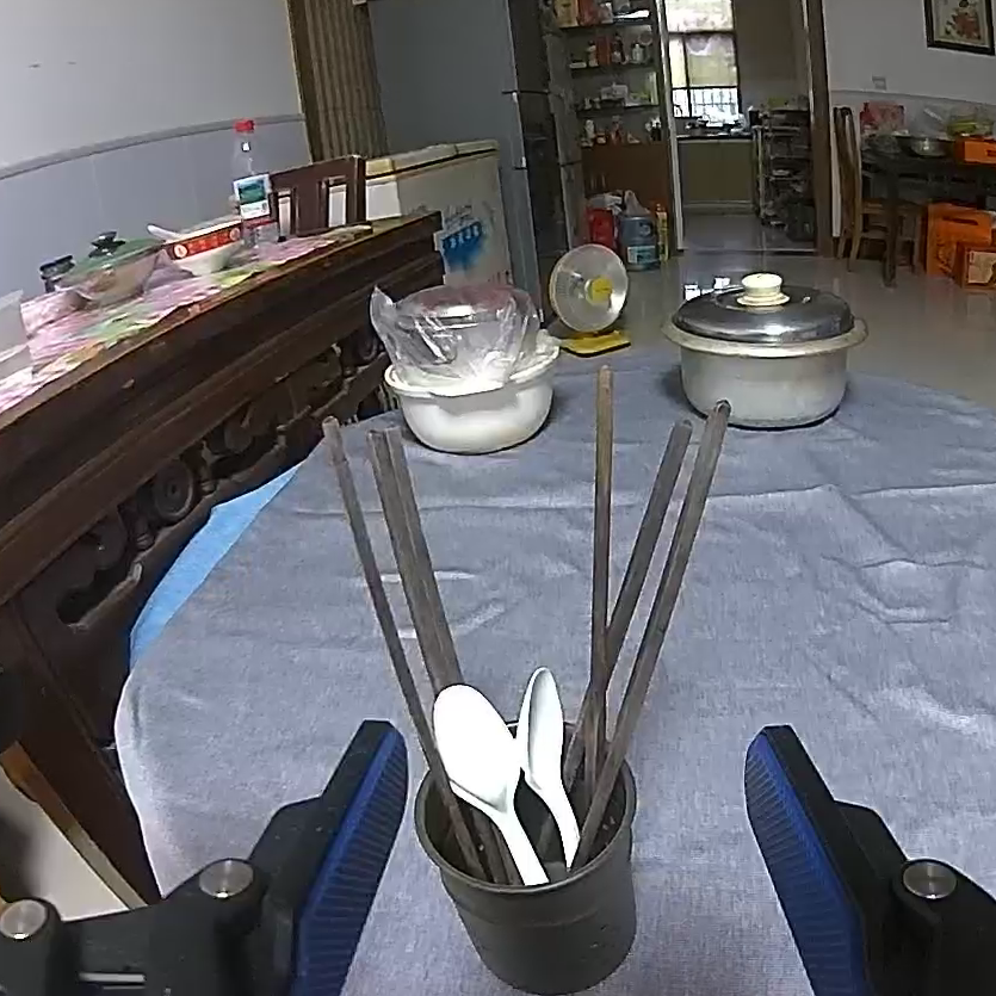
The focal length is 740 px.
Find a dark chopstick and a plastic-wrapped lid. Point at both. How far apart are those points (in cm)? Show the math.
Dark chopstick: pixel (653, 641), depth: about 25.7 cm
Plastic-wrapped lid: pixel (453, 334), depth: about 67.8 cm
Gap across the image: about 27.4 cm
Depth gap = 67.8 - 25.7 = 42.1 cm
Straight-line distance = sqrt(gap across the image^2 + depth gap^2) = sqrt(27.4^2 + 42.1^2) = 50.2 cm
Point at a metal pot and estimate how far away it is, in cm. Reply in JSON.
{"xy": [766, 345], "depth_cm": 67.2}
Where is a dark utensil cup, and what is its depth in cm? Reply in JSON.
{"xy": [560, 936], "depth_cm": 24.6}
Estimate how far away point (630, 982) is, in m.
0.281
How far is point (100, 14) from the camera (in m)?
1.264
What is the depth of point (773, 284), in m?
0.706
